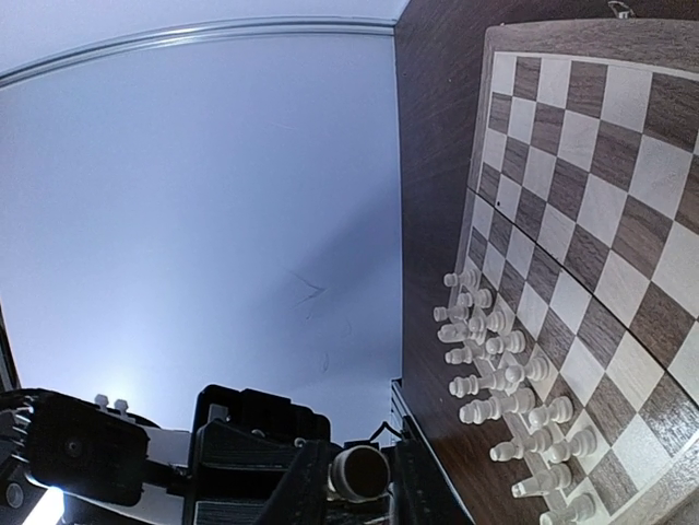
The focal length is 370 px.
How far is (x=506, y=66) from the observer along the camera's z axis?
0.771ft

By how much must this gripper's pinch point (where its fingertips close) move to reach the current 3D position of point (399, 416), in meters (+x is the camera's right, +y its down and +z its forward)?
(0.089, 0.265, 0.619)

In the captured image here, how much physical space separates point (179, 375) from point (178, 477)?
0.661m

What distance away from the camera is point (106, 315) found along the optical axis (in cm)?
66.0

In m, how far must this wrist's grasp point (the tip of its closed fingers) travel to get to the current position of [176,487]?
0.105

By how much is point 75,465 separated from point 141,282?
654 millimetres

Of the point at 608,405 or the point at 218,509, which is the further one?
the point at 608,405

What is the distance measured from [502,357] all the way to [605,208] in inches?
6.04

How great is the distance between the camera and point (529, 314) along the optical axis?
23.5 centimetres

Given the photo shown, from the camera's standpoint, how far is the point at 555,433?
0.199 meters

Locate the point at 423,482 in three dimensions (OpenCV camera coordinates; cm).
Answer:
(1.5, 4.9, 7.1)

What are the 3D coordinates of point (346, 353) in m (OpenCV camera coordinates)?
(-0.017, 0.191, 0.738)

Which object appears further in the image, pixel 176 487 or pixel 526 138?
pixel 526 138

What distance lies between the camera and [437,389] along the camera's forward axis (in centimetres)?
49.1

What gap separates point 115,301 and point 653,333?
82.7 centimetres

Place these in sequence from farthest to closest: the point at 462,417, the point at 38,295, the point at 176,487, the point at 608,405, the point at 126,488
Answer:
the point at 38,295
the point at 462,417
the point at 608,405
the point at 176,487
the point at 126,488

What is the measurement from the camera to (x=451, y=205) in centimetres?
42.7

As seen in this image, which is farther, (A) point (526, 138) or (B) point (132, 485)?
(A) point (526, 138)

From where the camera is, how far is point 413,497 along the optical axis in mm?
67

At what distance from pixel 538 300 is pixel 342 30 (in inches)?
25.14

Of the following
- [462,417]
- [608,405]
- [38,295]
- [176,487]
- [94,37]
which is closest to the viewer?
[176,487]

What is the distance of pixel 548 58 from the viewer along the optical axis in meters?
0.186

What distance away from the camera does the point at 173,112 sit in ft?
2.003

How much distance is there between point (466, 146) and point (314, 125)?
36.7cm

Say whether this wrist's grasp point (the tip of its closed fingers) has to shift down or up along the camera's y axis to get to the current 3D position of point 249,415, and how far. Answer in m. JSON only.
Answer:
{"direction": "down", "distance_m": 0.024}

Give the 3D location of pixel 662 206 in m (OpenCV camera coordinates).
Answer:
(0.134, -0.023, 0.122)

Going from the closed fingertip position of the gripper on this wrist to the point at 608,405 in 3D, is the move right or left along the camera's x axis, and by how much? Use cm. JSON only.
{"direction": "right", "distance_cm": 13.3}
